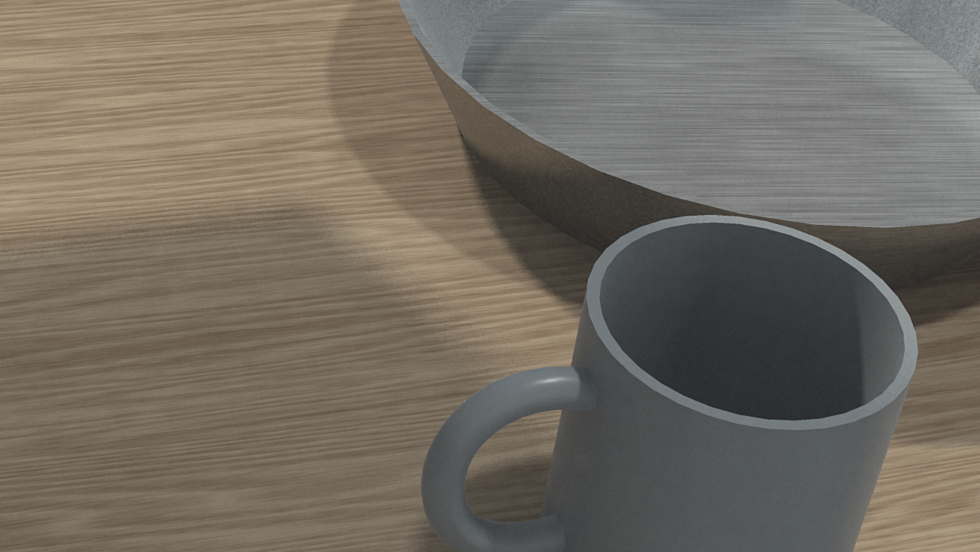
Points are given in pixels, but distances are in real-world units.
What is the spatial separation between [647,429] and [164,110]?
0.844 ft

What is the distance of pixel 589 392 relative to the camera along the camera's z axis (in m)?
0.454

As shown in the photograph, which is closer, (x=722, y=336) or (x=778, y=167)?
(x=722, y=336)

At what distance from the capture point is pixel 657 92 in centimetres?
68.2

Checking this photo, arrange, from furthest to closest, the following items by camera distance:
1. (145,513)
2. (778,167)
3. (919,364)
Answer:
(778,167) → (919,364) → (145,513)

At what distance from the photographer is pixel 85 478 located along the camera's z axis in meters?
0.511

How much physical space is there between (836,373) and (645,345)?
0.048m

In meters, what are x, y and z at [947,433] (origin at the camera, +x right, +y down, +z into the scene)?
(0.128, 0.044, 0.569)

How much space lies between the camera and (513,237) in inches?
24.19

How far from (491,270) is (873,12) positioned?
0.725 feet

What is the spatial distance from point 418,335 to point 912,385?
14.3 cm

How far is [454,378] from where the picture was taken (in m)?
0.560

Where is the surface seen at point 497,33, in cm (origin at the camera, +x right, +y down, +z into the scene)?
(0.3, -8.4, 69.9)

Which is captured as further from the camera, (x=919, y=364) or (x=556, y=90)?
(x=556, y=90)

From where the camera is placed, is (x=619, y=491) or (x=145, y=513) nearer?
(x=619, y=491)

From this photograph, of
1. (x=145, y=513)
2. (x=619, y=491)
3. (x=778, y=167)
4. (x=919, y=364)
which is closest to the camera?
(x=619, y=491)

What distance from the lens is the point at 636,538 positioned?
0.462 meters

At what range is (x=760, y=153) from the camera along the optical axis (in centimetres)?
66.1

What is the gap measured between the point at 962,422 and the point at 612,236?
11.4 centimetres

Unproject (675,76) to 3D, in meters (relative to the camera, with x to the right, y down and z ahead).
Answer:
(0.063, -0.068, 0.692)

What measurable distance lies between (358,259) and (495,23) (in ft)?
0.466

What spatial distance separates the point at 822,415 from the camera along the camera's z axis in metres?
0.507

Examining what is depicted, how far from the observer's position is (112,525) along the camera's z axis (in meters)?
0.500
